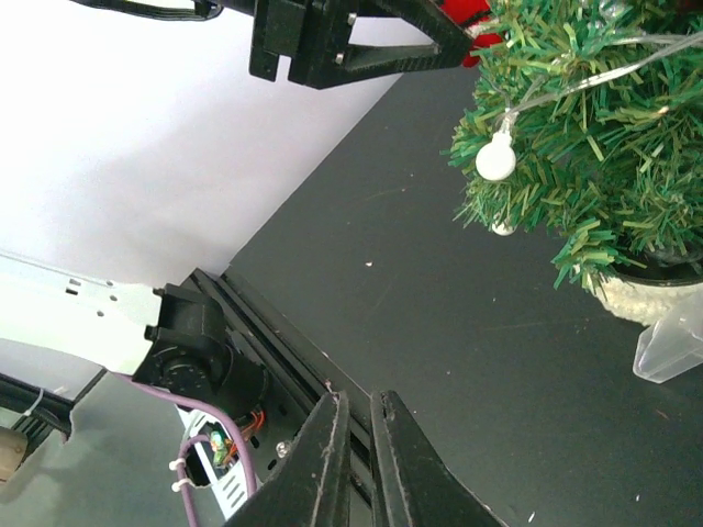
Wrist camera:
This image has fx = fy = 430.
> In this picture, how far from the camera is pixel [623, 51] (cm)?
Approximately 14.3 centimeters.
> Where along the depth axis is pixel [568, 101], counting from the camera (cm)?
It's 15.6 centimeters away.
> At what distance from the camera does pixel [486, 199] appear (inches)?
Somewhere near 8.7 inches.
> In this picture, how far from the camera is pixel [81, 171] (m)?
I'd estimate 0.581 meters.
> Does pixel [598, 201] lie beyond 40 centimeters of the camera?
no
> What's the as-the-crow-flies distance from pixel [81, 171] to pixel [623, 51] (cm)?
My estimate is 63.4 centimeters.
